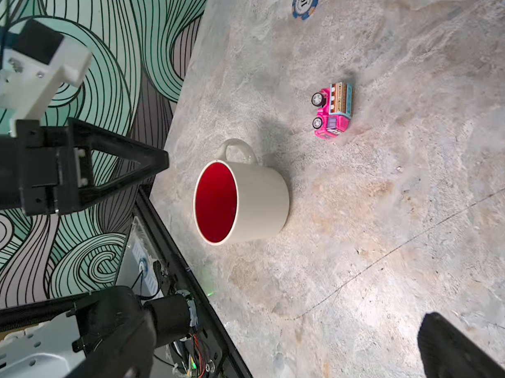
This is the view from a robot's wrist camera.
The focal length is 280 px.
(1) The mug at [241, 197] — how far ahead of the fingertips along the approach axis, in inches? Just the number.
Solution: 7.0
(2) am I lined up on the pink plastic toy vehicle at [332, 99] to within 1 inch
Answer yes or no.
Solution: No
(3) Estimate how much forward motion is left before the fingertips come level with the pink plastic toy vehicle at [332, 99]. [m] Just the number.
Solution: 0.217
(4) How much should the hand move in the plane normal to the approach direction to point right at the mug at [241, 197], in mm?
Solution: 42 left; 59 down
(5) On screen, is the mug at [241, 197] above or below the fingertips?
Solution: Above
